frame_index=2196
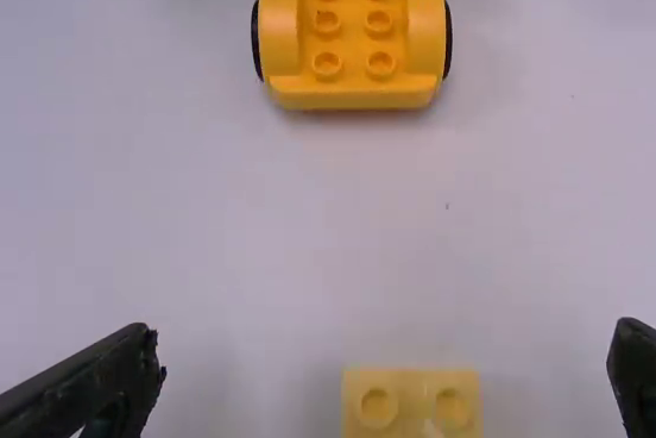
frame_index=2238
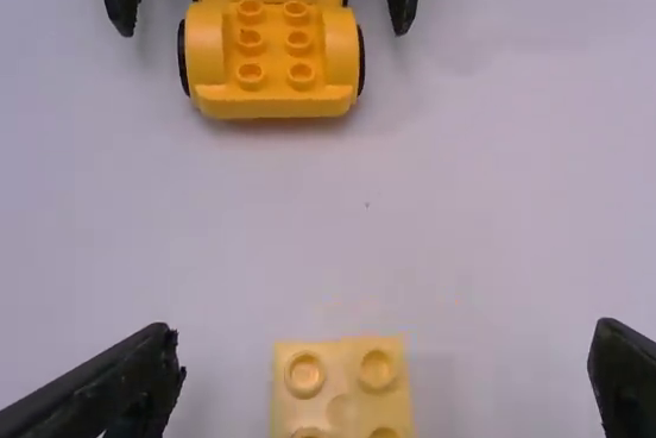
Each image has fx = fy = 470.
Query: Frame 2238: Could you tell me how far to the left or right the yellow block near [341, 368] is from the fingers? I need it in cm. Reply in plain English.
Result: Seen from the wrist camera, the yellow block near [341, 368] is offset from the fingertips by 1.0 cm to the left.
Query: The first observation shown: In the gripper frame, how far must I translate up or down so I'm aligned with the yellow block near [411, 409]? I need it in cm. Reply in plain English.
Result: In end-effector coordinates, the vertical delta from the gripper's pointing axis to the yellow block near [411, 409] is 1.9 cm down.
